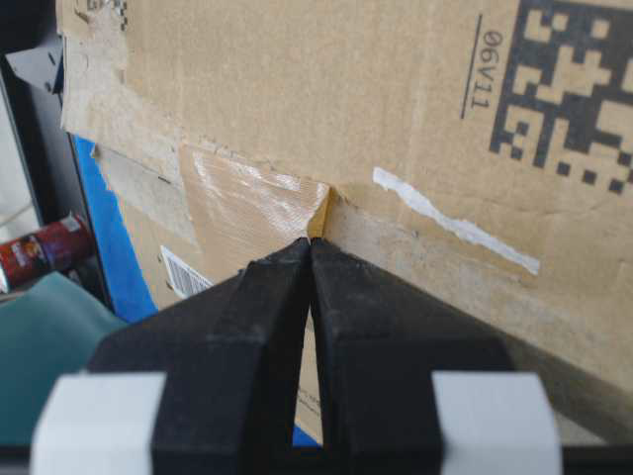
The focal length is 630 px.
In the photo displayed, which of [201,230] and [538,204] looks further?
[201,230]

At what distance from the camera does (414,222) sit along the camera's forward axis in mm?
137

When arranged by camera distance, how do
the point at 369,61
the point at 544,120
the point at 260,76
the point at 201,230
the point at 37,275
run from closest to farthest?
the point at 544,120, the point at 369,61, the point at 260,76, the point at 201,230, the point at 37,275

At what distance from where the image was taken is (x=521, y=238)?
0.385 ft

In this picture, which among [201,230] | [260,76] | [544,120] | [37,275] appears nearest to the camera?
[544,120]

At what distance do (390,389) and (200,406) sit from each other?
2.0 cm

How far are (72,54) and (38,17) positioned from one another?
32.5 cm

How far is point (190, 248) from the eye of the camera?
244 millimetres

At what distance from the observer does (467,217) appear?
12.6cm

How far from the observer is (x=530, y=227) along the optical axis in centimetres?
11.5

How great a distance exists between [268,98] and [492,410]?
0.386ft

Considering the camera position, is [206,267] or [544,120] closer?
[544,120]

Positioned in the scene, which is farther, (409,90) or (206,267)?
(206,267)

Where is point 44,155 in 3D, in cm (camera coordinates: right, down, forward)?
(-31.9, -9.5, 76.7)

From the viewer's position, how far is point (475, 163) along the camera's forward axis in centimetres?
12.0

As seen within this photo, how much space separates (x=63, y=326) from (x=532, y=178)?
74.4cm

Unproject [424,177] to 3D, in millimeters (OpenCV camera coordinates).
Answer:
(25, -12, 131)

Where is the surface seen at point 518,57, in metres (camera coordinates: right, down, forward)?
(0.036, -0.030, 0.106)

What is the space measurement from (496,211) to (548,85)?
0.026 metres

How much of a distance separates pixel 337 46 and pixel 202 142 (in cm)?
7.1

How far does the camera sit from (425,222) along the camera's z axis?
0.135m

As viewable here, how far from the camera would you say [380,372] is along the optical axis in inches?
2.71

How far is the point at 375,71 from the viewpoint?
133 millimetres
